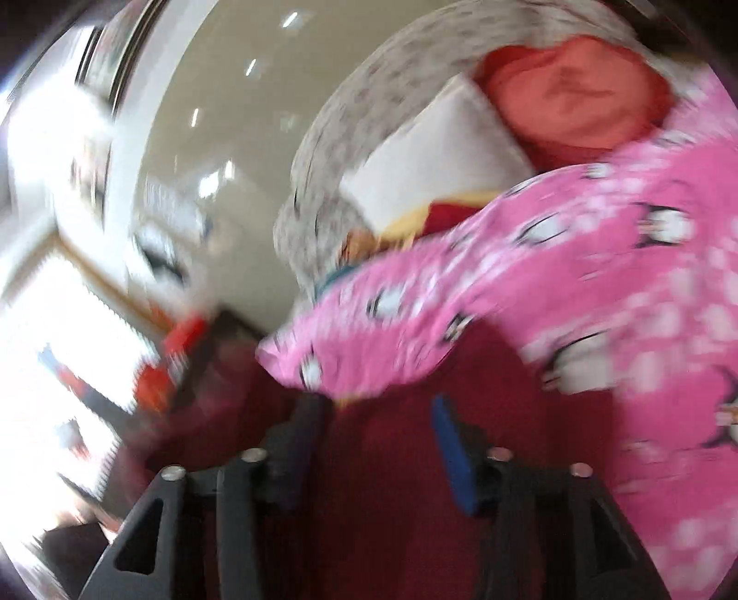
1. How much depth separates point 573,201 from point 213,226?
104.7 centimetres
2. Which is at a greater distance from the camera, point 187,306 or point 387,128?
Point 187,306
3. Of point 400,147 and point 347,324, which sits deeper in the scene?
Point 400,147
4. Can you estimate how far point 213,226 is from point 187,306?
86.9 centimetres
